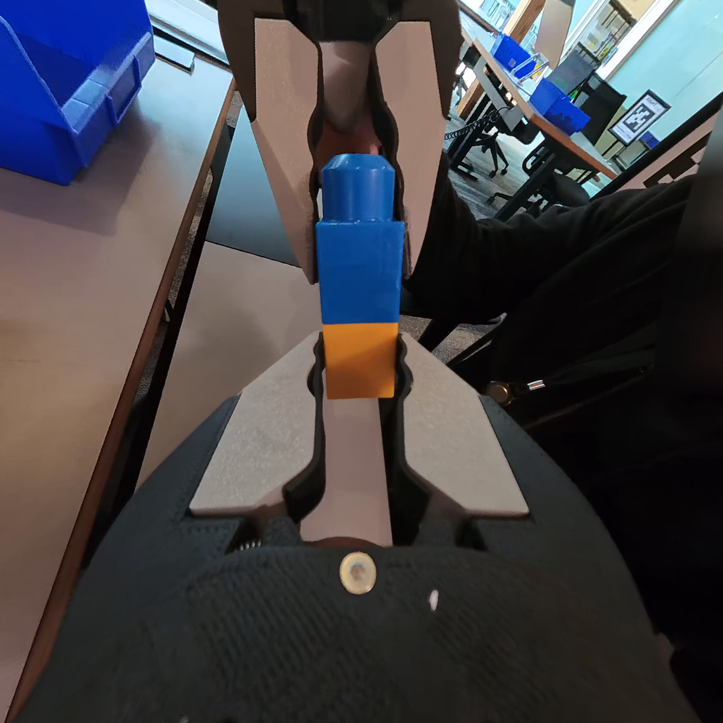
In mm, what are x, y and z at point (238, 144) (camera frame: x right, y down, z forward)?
(-142, -252, 352)

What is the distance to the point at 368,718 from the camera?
1.45 inches

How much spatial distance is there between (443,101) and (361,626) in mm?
169

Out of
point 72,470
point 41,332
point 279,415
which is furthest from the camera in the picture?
point 41,332

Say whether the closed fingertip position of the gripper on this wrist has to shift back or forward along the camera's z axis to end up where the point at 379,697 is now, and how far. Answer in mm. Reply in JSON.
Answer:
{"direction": "back", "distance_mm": 114}

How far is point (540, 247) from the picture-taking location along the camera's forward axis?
1.240 feet

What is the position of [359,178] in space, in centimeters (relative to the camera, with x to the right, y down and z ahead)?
(-0.1, -6.0, 10.0)

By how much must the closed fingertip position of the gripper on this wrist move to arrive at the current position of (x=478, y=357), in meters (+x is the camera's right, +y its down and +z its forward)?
(0.161, 0.009, 0.265)

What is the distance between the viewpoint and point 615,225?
1.117ft

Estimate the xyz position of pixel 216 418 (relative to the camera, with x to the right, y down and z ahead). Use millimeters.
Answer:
(-40, 16, 85)

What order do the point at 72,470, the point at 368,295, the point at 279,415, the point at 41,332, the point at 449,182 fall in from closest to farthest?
the point at 279,415 → the point at 368,295 → the point at 72,470 → the point at 41,332 → the point at 449,182

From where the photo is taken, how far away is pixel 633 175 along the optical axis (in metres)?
0.686

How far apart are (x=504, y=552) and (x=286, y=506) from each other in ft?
0.147

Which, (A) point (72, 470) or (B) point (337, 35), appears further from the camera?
(A) point (72, 470)

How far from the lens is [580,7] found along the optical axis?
3.571 metres

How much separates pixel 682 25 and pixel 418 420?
5.332 metres

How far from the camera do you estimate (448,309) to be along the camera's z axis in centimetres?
44.1

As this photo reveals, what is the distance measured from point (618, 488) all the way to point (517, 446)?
285 millimetres

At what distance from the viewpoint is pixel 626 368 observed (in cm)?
28.8

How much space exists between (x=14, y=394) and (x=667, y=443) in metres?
0.460

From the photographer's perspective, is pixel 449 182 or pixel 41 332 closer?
pixel 41 332

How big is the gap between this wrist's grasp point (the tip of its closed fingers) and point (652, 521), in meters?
0.298

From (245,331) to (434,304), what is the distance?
27.7 cm

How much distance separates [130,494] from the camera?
6.50 inches

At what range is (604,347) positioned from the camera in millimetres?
306

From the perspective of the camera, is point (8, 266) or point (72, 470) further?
point (8, 266)

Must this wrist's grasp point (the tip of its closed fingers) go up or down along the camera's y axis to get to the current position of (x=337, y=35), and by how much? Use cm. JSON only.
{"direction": "up", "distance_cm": 12.9}
